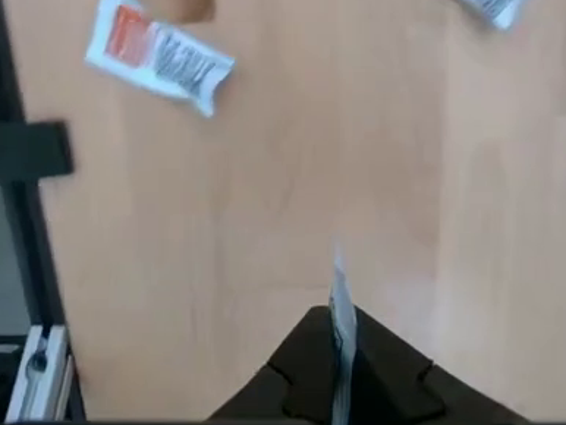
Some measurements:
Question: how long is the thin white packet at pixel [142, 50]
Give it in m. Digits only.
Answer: 0.058

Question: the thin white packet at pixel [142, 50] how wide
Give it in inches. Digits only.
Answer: 1.1

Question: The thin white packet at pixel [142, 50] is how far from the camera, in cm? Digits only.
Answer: 19.9

